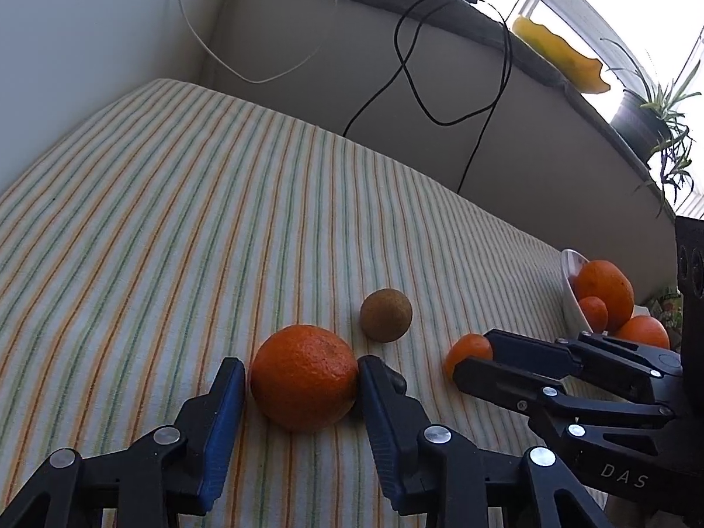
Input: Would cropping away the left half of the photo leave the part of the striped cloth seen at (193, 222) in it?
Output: no
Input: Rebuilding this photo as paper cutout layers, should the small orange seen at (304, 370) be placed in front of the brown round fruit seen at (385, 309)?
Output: yes
